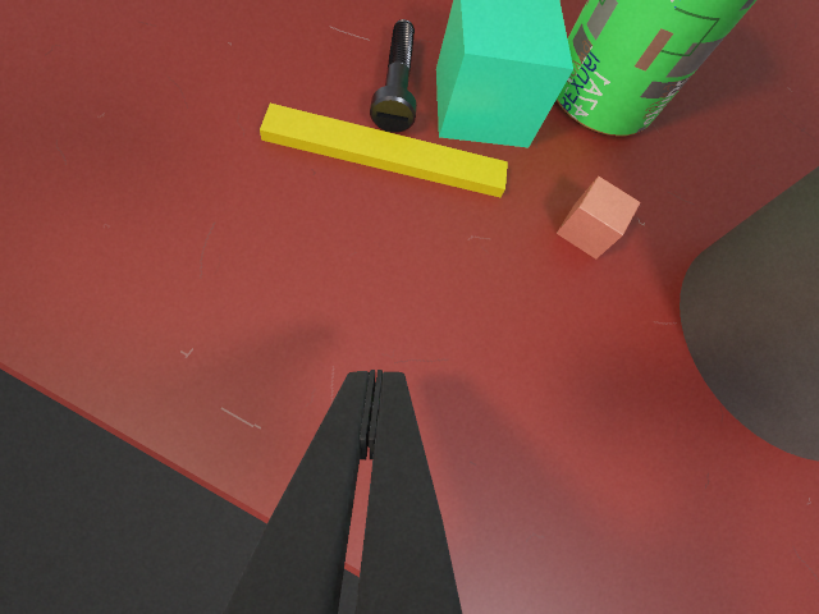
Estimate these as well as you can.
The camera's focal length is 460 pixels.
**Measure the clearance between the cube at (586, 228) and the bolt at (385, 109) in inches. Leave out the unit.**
3.5

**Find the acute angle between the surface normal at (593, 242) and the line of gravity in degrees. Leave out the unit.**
90

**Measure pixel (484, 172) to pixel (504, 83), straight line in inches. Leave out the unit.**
1.6

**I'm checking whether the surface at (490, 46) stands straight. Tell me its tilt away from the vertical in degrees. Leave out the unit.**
90

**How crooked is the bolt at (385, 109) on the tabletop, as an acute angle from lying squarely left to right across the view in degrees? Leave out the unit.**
85

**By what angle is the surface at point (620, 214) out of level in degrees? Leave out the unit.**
0

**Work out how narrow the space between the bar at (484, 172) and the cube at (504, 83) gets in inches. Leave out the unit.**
0.5

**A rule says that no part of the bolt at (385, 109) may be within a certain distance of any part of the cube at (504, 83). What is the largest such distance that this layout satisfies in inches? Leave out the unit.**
0.5

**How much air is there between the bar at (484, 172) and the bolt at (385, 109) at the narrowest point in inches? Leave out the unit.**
0.2

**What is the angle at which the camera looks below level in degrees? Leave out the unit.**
65

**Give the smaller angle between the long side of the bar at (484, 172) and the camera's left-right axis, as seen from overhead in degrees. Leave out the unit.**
9

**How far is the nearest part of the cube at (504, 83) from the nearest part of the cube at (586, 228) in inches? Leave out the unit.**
1.6

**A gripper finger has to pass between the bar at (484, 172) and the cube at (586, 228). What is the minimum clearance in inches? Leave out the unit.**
1.3

